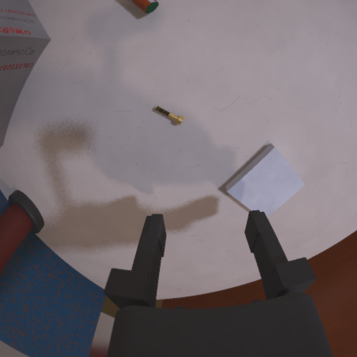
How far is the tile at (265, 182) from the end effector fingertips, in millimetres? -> Approximately 69 millimetres.
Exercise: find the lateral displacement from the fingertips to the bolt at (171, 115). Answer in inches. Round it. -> It's 1 inch left.
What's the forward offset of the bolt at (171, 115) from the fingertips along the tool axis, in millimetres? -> About 35 millimetres along the axis.
